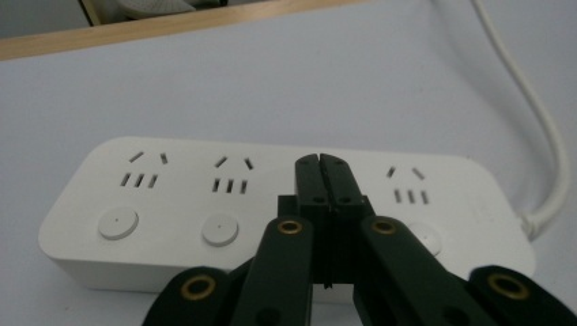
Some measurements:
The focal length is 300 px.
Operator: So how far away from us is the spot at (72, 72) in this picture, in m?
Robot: 0.240 m
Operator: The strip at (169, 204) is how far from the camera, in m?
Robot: 0.126 m
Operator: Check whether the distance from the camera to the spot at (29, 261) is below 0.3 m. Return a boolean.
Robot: True
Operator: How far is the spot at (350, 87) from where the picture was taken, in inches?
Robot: 9.6 in
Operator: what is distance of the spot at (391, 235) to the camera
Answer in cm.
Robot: 6.9 cm
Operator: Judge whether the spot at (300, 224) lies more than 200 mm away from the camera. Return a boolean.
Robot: False
